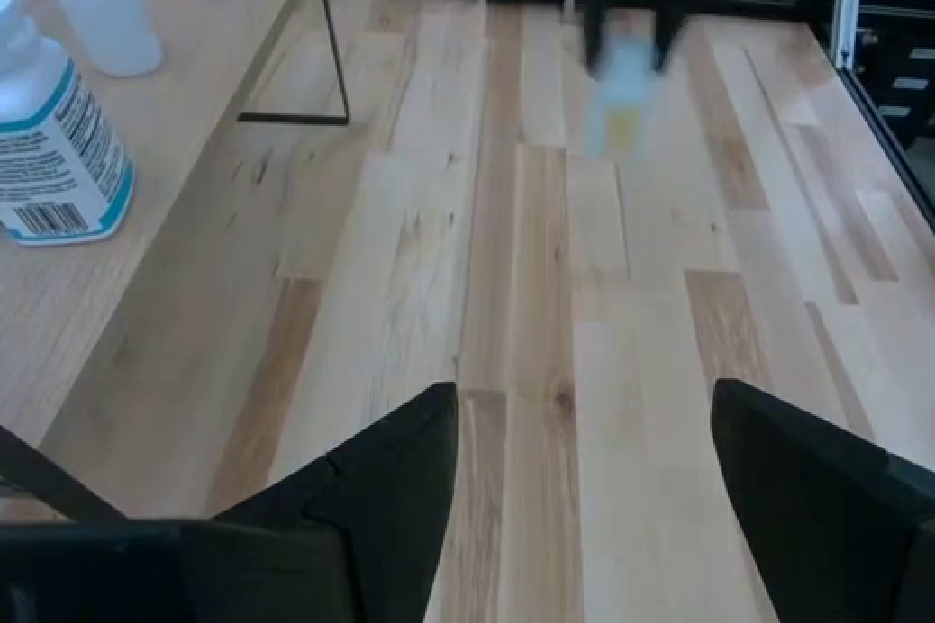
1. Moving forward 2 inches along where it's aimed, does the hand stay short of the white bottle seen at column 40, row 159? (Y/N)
Y
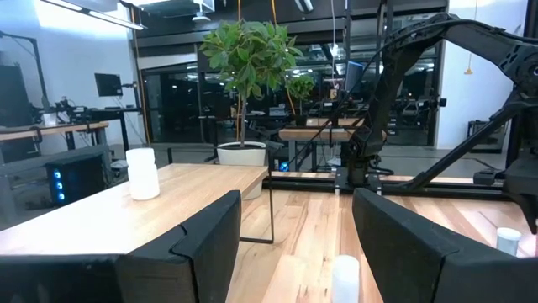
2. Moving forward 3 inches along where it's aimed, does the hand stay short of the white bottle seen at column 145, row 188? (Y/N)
Y
